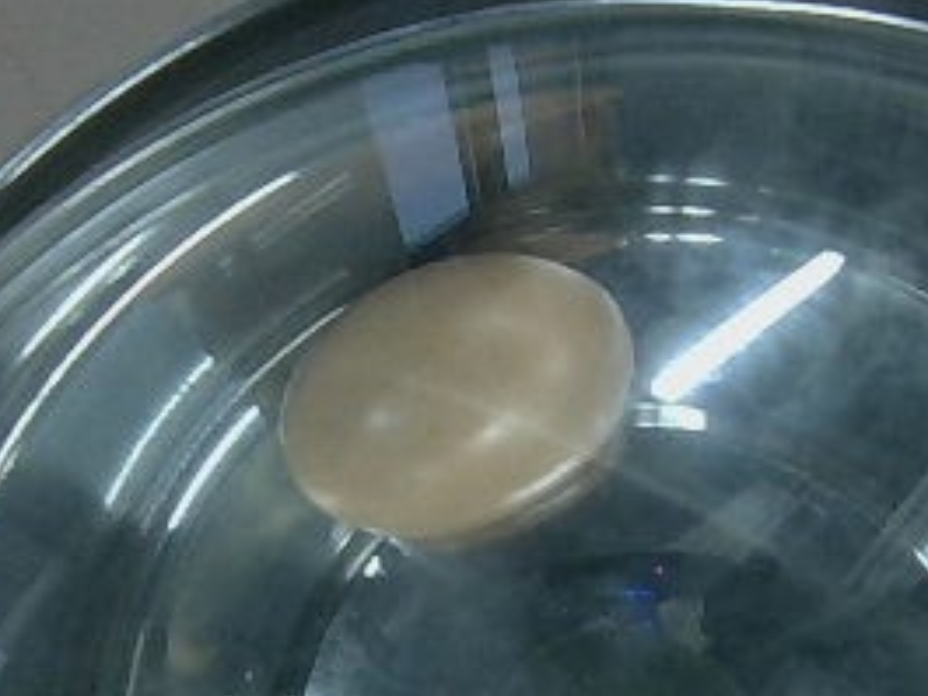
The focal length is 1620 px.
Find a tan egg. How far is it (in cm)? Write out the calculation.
Pixel: (460, 400)
Edge pixels: (288, 400), (625, 400)
Span in pixels = 625 − 288 = 337 px
True span ≈ 4.9 cm
Distance = focal length × true span ÷ span in pixels = 1620 × 4.9 ÷ 337 = 23.6 cm
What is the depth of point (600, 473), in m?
0.26
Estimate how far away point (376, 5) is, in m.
0.19
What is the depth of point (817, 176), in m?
0.20
